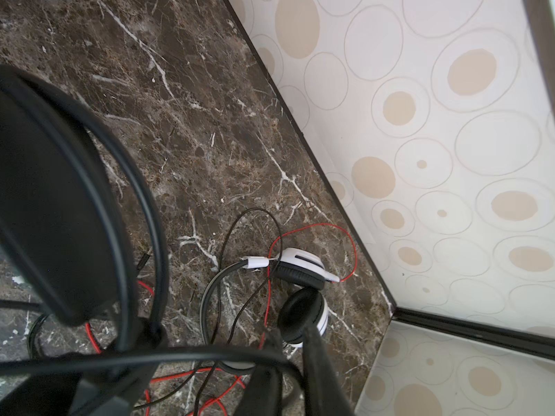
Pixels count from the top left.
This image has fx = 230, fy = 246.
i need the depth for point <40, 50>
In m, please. Roughly 0.314 metres.
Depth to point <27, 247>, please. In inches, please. 2.9 inches from the camera.
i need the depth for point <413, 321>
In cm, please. Point <413, 321> sits about 65.9 centimetres away.
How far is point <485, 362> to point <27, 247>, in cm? Somewhere around 76.4 centimetres.
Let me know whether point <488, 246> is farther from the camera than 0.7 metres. No.
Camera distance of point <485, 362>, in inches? Approximately 19.8 inches.
